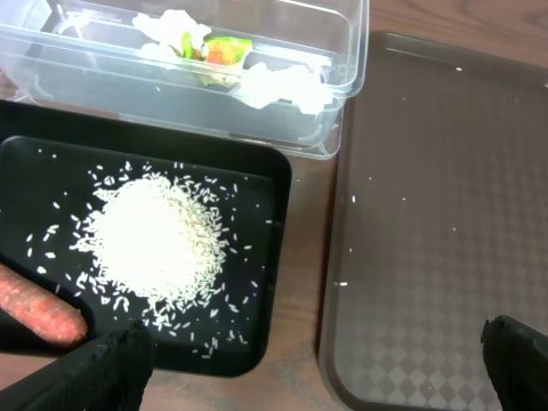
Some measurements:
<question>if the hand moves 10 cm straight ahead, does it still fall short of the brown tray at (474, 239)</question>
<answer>Yes.</answer>
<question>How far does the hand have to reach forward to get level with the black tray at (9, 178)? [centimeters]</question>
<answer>22.7 cm.</answer>
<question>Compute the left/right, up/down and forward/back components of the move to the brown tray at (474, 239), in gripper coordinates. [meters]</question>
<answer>Right by 0.161 m; down by 0.122 m; forward by 0.251 m.</answer>
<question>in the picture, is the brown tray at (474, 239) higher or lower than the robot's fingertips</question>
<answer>Higher.</answer>
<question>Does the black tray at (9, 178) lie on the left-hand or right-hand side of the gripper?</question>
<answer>Left.</answer>
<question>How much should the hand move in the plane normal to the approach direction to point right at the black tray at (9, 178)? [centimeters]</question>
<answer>Left by 26.7 cm; down by 4.7 cm.</answer>
